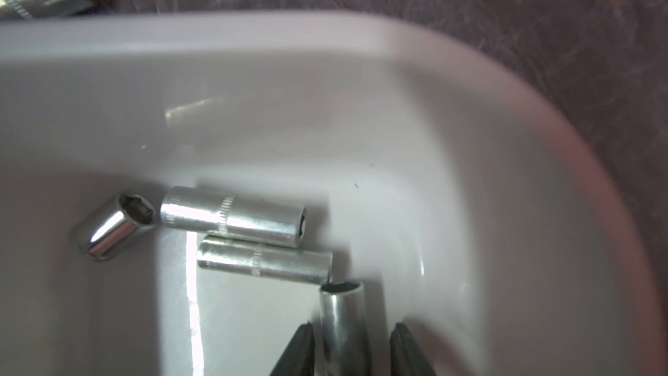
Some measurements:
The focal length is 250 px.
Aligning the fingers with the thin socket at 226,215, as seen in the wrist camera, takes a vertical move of 4.2 centimeters up.
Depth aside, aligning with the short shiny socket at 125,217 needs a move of 7.9 centimeters left and 4.4 centimeters up.
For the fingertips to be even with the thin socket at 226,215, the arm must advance 1.6 centimeters.
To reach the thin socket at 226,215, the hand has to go left.
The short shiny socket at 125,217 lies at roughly 8.7 centimeters from the camera.
